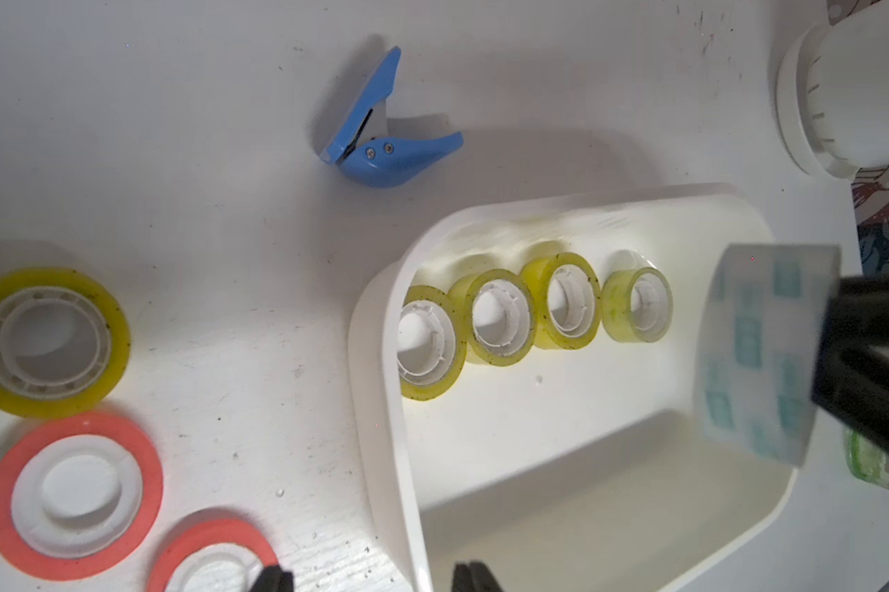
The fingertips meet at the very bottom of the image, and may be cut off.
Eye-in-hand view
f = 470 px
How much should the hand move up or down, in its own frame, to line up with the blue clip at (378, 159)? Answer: Up by 53 mm
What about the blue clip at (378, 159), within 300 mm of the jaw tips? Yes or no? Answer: Yes
